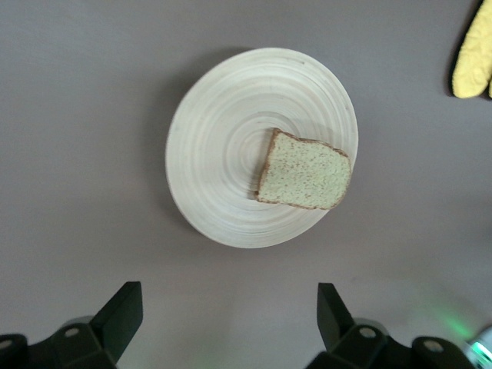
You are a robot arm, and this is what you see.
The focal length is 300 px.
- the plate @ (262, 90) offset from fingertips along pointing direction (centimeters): 27
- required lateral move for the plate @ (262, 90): right
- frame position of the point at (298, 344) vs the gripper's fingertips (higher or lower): lower
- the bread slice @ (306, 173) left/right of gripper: right
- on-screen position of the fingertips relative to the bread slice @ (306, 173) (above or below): below
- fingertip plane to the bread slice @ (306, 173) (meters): 0.32
